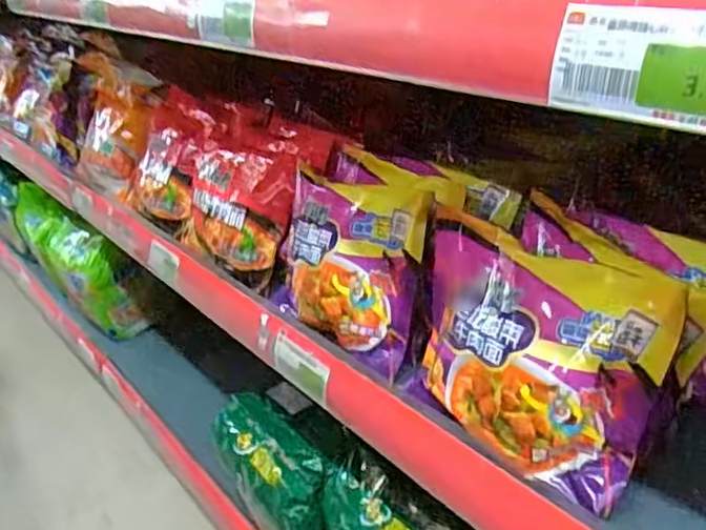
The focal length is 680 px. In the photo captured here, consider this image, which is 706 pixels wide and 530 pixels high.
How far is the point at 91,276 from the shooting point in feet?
3.622

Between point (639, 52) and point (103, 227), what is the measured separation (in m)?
0.795

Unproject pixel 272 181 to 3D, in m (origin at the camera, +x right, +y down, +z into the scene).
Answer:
(-0.076, -0.079, 0.650)

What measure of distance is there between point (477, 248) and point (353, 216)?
116mm

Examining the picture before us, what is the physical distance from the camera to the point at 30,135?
3.591ft

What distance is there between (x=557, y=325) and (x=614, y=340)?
0.115 ft

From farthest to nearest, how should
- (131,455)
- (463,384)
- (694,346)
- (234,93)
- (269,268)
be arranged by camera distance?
(131,455)
(234,93)
(269,268)
(463,384)
(694,346)

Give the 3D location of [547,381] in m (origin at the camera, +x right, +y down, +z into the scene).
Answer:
(0.116, 0.069, 0.406)

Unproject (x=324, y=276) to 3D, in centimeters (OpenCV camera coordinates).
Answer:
(-2.4, 0.9, 55.6)

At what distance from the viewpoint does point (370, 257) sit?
1.758 ft

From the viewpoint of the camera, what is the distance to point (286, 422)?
762 mm

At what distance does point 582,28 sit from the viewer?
26.9cm

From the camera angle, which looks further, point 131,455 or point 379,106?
point 131,455

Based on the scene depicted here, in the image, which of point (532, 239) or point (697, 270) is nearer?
point (697, 270)

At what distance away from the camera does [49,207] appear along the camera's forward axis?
1159 mm

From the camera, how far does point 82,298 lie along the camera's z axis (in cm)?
111.7

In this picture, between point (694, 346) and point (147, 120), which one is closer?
point (694, 346)

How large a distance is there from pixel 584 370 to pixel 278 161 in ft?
1.197

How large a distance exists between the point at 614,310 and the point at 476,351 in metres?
0.093

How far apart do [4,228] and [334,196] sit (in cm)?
110.6

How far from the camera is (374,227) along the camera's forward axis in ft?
1.743

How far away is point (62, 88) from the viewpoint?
101.6 cm

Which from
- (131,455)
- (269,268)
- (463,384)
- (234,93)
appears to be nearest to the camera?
(463,384)
